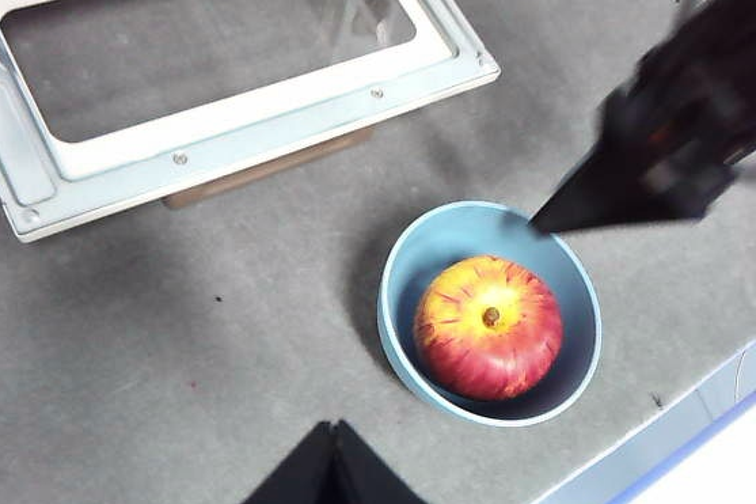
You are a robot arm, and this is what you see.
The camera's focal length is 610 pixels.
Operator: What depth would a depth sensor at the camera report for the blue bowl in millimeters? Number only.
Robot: 347
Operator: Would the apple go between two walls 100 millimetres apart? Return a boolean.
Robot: True
